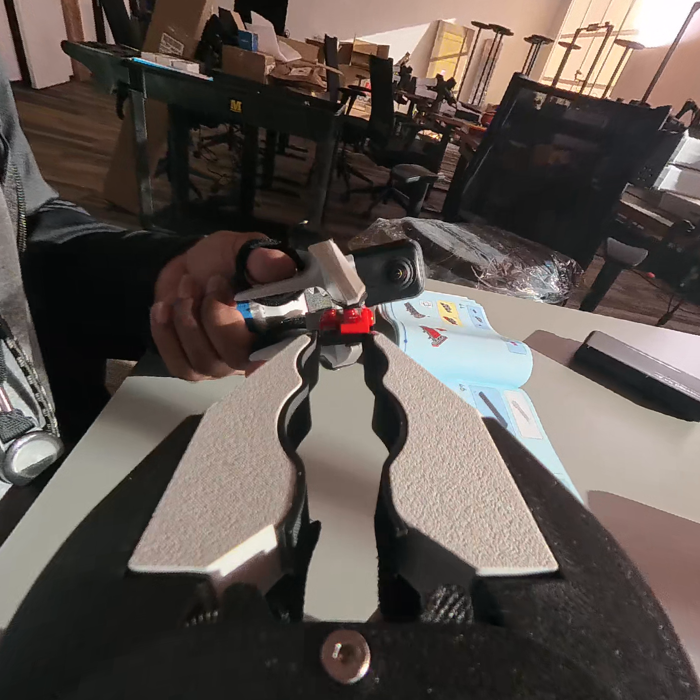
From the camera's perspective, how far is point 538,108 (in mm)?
1277

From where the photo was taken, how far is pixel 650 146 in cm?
102.6

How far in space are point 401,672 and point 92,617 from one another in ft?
0.142

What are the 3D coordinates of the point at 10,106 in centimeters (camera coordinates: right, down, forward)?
(-22.7, -16.1, 28.2)

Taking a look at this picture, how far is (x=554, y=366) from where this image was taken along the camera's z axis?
437 mm

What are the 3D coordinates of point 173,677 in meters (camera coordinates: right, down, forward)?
(-0.021, 0.039, 0.045)

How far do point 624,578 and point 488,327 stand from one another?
17.01 inches

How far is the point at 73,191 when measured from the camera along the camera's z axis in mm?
2557

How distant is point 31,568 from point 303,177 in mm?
3966

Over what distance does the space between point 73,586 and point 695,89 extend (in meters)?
5.298

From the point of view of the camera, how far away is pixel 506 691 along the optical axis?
45 millimetres

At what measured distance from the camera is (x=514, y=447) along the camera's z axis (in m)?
0.088

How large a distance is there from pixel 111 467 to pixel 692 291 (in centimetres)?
136.6

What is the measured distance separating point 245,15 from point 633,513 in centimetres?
431.2

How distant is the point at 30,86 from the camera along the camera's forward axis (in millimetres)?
4399

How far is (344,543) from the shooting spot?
0.743ft

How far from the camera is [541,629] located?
5.5cm

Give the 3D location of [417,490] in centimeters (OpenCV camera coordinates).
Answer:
(1.3, 2.7, 7.6)
